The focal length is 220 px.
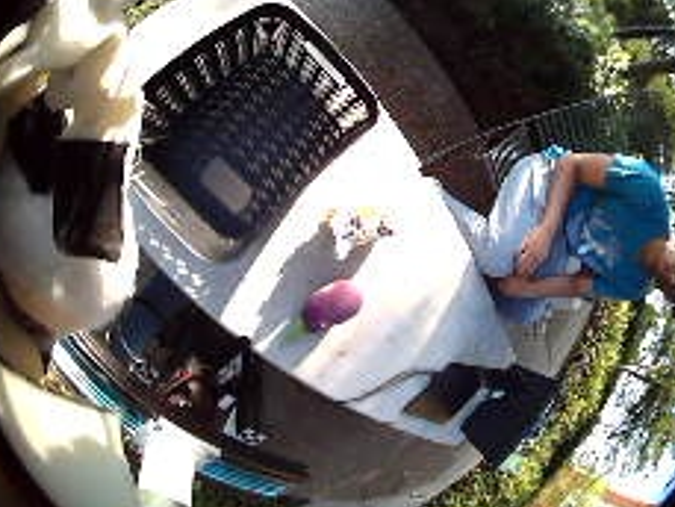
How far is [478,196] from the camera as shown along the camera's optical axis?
1.152 meters

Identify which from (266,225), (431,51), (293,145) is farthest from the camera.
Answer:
(431,51)

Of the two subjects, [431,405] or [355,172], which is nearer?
[355,172]

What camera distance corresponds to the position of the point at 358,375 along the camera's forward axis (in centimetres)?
58.1

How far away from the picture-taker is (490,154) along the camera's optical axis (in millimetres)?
626

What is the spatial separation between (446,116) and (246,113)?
113.4 centimetres

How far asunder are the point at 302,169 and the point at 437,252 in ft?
1.339

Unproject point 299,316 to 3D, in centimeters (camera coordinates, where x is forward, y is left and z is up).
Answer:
(49.4, 8.6, -14.3)

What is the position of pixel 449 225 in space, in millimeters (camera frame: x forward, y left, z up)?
(565, -309, 71)

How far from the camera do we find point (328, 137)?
0.417 meters

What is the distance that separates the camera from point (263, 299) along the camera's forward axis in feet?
1.521

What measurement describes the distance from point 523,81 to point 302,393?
209.9 cm

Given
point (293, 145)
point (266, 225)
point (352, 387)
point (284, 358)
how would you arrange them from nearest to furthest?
point (266, 225) → point (293, 145) → point (284, 358) → point (352, 387)

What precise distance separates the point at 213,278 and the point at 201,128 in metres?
0.297

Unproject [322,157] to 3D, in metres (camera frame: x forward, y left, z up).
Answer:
(0.407, 0.031, 0.184)

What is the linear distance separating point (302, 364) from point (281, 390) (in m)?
0.742

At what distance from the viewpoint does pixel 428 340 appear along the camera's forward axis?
62.1cm

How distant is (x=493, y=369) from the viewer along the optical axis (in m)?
0.543

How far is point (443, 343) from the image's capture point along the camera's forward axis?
0.647 meters

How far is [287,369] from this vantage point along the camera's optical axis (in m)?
0.523

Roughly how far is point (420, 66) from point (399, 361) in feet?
4.562

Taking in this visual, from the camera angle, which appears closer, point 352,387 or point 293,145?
point 293,145

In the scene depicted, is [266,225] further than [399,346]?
No
